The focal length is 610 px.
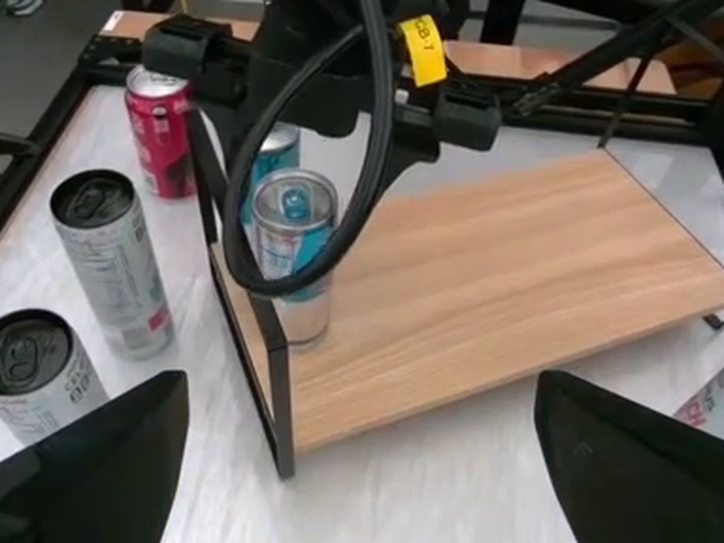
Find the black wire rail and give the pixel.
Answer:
(257, 378)

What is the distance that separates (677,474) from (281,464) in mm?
369

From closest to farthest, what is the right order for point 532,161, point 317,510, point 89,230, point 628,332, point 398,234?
point 89,230 → point 317,510 → point 628,332 → point 398,234 → point 532,161

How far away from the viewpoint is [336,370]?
1.448ft

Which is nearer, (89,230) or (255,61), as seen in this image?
(255,61)

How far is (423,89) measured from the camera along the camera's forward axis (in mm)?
312

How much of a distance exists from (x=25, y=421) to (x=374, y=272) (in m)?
0.28

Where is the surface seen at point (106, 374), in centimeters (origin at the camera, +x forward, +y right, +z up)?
(47.5, -20.8, -8.4)

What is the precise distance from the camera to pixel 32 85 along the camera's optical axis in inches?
85.60

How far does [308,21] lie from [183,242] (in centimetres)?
34.7

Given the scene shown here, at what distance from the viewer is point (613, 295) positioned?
1.682 ft

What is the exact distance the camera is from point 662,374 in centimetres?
53.0

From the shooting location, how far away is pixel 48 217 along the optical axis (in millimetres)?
580

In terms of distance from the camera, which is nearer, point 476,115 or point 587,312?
point 476,115

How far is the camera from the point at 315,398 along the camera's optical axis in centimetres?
42.5

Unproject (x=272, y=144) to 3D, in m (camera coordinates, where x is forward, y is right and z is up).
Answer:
(0.394, -0.059, 0.082)

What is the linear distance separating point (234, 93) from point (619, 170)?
44.2 centimetres

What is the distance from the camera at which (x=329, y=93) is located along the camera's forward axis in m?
0.27
